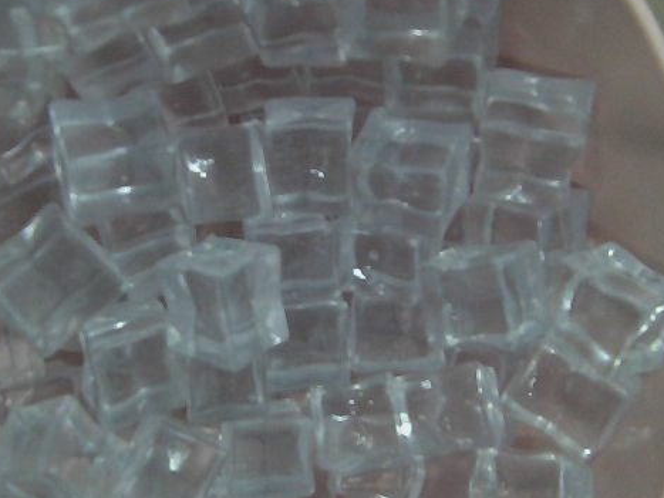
Pixel 533,150 sits deeper in the scene than pixel 77,23, by 3.0 cm.
From the lens, pixel 495,305 is about 15.9 cm away.
The camera sees pixel 204,430 at a depth of 16.3 cm.
Comparing how far pixel 125,30 and pixel 124,464 are from the camera, the nearer is pixel 125,30.
Pixel 661,248 appears at a camera distance of 15.4 cm.
The real-world distance between pixel 495,305 and pixel 125,30 is approximately 10.2 cm.
